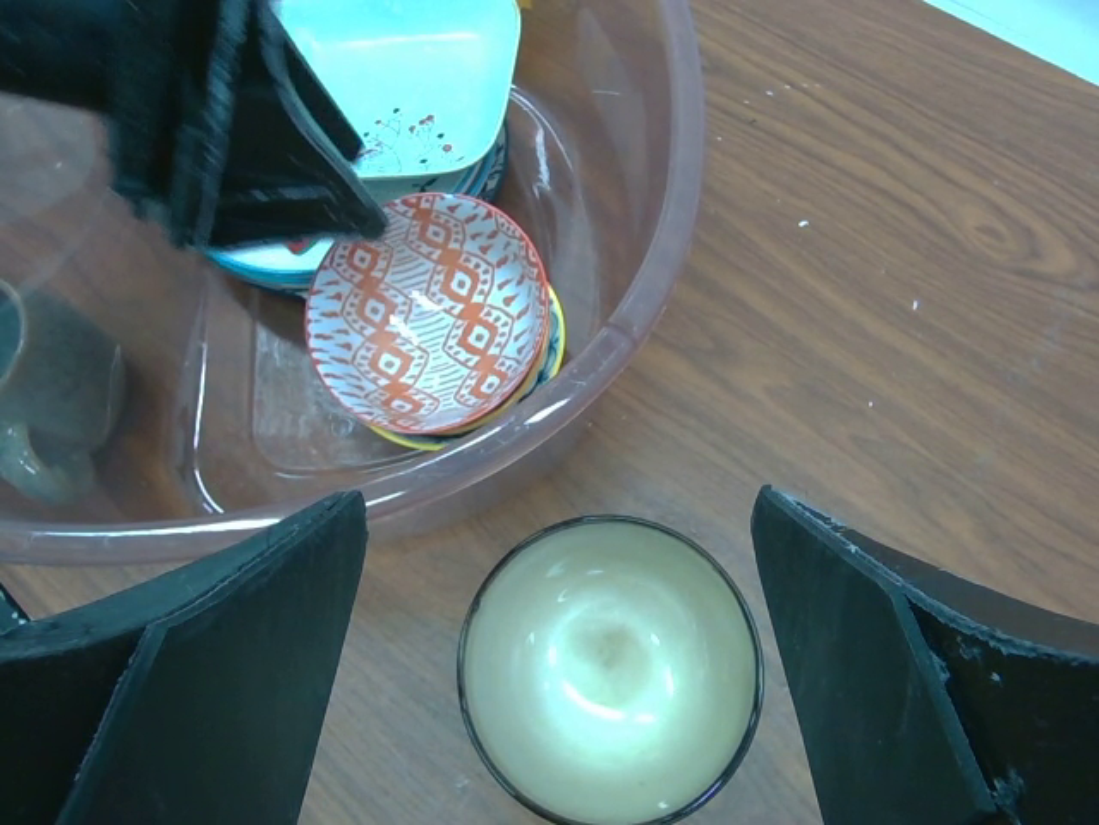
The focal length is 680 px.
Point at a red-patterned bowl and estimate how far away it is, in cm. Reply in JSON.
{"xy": [430, 313], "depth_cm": 36.1}
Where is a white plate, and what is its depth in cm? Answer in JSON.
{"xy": [418, 73], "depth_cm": 39.8}
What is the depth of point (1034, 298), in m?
0.410
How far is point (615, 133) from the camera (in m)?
0.397
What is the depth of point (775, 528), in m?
0.134
